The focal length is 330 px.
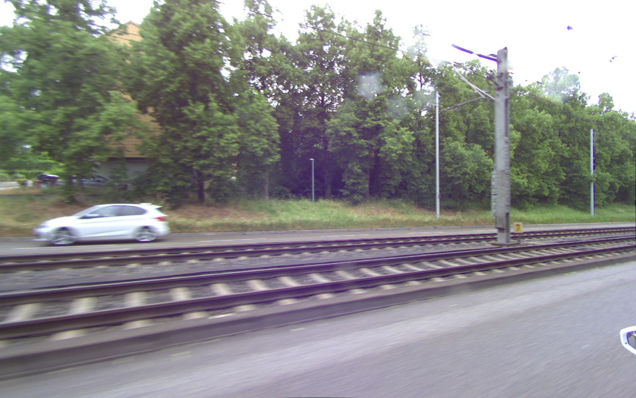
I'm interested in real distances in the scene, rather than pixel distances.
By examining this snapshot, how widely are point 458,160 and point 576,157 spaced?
1036 inches

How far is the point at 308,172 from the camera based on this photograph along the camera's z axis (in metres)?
34.9

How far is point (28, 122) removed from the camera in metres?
14.8

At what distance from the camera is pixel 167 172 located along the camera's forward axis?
1887 cm

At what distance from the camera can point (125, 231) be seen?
1301 cm

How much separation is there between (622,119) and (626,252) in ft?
210

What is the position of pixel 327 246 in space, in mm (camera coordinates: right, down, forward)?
(220, 1409, 10553)

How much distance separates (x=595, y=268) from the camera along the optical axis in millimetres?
7769

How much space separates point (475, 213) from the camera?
94.7ft

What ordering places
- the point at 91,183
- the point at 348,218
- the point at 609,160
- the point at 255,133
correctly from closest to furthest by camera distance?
the point at 255,133
the point at 348,218
the point at 91,183
the point at 609,160

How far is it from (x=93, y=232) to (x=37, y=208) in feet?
21.5

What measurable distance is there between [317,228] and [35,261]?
14.6m

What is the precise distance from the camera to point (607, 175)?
43.3m

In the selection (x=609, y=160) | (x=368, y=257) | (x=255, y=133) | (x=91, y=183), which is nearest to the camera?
(x=368, y=257)

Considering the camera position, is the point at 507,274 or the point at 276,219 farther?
the point at 276,219

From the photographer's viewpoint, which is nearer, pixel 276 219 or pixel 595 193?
pixel 276 219

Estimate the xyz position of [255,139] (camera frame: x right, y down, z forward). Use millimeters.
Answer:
(-4058, -3685, 20313)

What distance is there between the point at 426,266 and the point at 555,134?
5033cm

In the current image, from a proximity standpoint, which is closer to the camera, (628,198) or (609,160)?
(609,160)

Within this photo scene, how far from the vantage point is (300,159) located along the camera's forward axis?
33676 millimetres

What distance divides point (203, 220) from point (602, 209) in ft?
180

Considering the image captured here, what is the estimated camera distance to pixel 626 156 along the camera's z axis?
55.8 meters

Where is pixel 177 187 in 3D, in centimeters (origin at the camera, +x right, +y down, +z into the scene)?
(-864, -83, 1974)
